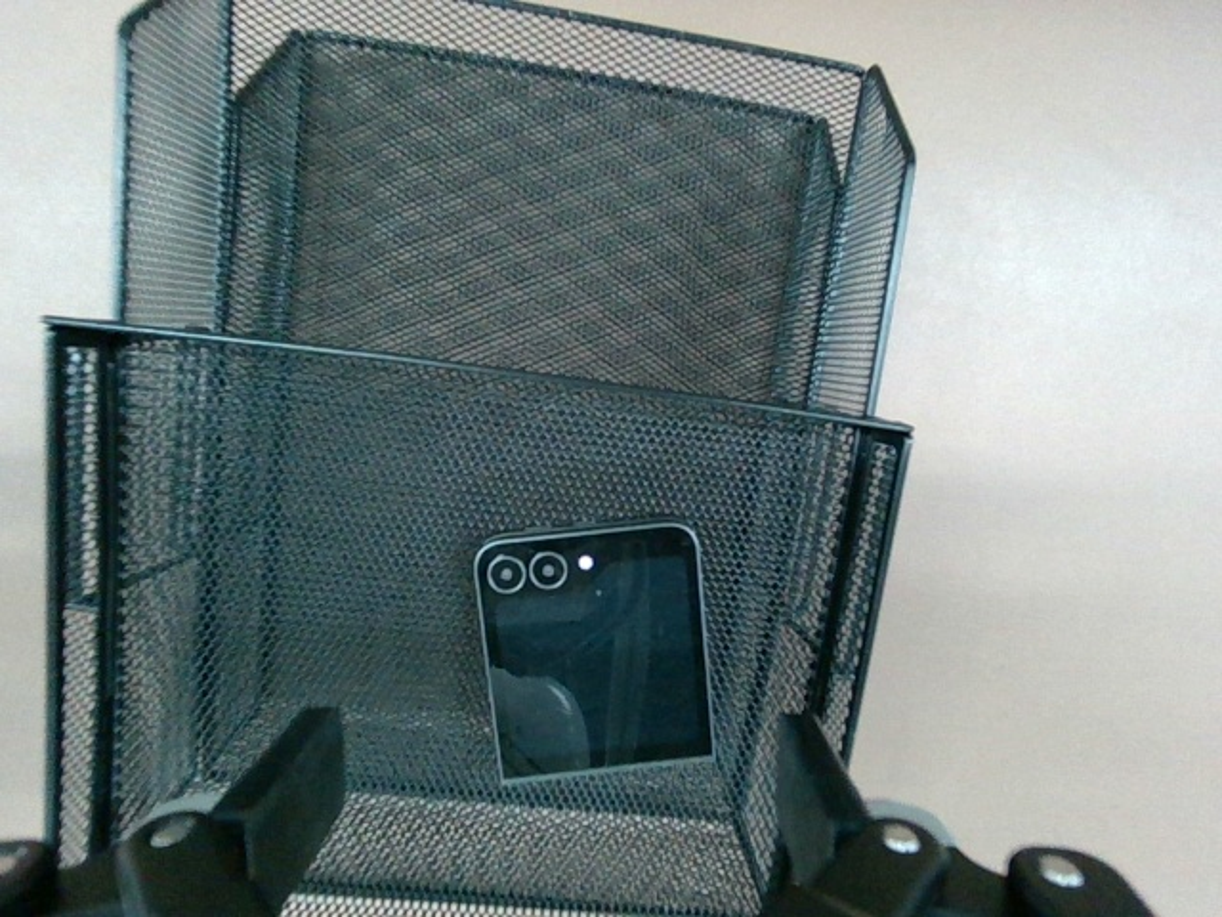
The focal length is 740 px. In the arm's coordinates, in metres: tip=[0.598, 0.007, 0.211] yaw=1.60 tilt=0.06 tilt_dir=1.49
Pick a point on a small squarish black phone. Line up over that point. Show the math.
Small squarish black phone: at (596, 652)
Where the gripper would land: (565, 623)
Gap right in the image ≈ 0.010 m
Gap up in the image ≈ -0.009 m
Image right, in the arm's axes = (cos(yaw), sin(yaw)) = (cos(1.60), sin(1.60)) = (-0.029, 1.000)
Image up, in the arm's axes = (-sin(yaw), cos(yaw)) = (-1.000, -0.029)
Move = gap right · image right + gap up · image up = 0.010 · (-0.029, 1.000) + (-0.009) · (-1.000, -0.029) = (0.009, 0.010) m
Target = tip + move = (0.598, 0.007) + (0.009, 0.010) = (0.607, 0.017) m
Distance to move = √(0.009² + 0.010²) = 0.013 m
Lined up to begin with (within 0.02 m)? 0.013 < 0.02, so yes
